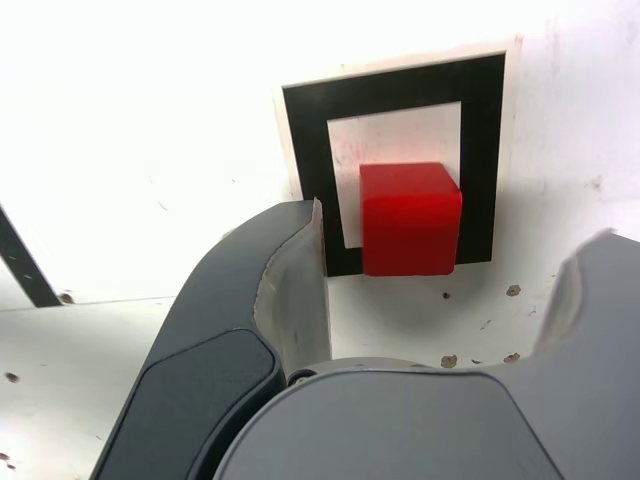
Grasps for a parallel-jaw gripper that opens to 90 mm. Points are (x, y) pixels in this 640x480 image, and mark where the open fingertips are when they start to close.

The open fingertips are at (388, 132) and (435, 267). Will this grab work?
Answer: Yes

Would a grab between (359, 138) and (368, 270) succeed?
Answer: Yes

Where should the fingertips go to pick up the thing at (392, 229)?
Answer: [[336, 212], [466, 204]]

